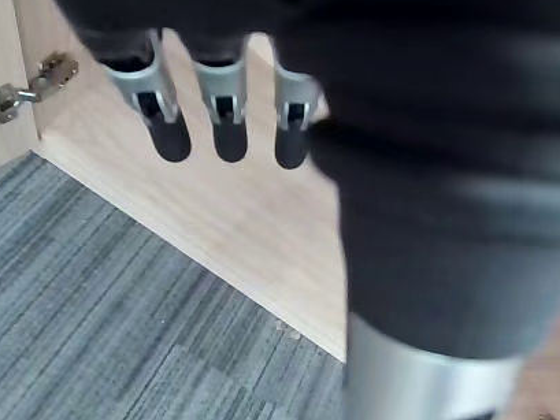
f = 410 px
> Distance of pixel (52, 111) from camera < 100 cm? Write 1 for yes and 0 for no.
1
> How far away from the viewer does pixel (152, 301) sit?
Roughly 55.3 cm
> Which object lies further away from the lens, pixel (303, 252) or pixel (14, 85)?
Pixel (303, 252)
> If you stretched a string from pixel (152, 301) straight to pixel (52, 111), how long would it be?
Roughly 26.1 cm
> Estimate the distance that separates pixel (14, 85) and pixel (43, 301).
Roughly 26.0 cm
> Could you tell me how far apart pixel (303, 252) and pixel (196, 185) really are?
Roughly 18.0 cm
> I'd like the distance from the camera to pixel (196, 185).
Roughly 56.8 cm
